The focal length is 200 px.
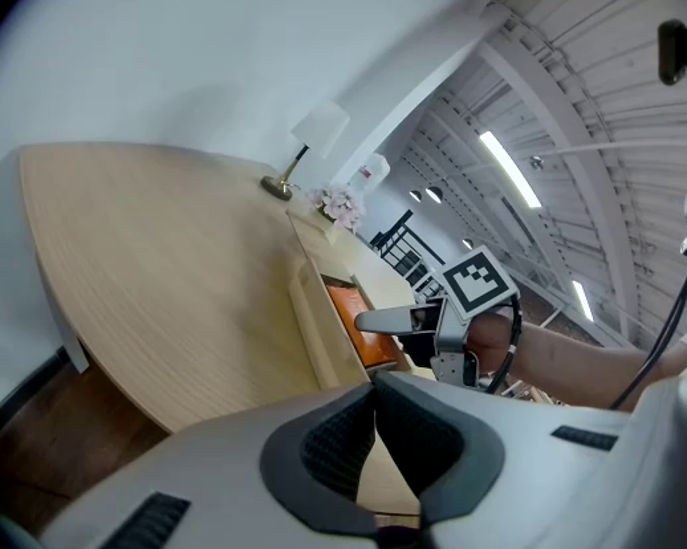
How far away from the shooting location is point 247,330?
25.0 cm

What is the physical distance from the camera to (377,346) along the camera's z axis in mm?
271

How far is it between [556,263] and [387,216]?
13.463ft

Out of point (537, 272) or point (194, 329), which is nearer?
point (194, 329)

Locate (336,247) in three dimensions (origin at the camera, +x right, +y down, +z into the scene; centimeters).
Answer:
(-2.7, -9.8, 72.0)

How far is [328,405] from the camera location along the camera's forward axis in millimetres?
76

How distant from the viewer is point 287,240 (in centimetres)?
51.2

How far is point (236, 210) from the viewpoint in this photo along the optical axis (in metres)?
0.453

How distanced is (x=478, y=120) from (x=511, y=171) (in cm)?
109.7

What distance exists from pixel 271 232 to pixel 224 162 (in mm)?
394

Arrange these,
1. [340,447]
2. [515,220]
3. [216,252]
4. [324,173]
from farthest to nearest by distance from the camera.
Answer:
[515,220] > [324,173] > [216,252] > [340,447]

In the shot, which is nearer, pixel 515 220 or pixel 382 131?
pixel 382 131

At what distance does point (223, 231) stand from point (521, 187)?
307.9cm

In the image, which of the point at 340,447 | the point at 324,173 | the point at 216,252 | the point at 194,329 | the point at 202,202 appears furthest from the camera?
the point at 324,173

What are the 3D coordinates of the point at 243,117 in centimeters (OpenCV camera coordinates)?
(-37.9, -56.3, 59.6)

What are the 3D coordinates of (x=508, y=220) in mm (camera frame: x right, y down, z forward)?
(3602, -1233, 3461)

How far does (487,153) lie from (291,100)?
3432mm

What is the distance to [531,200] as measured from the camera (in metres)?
1.870

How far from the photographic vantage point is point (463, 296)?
0.177 metres

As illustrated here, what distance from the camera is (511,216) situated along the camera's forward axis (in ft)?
10.772

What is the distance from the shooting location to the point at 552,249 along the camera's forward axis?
270.7cm

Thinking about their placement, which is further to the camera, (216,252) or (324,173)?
(324,173)

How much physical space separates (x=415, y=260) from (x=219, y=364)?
387.7cm
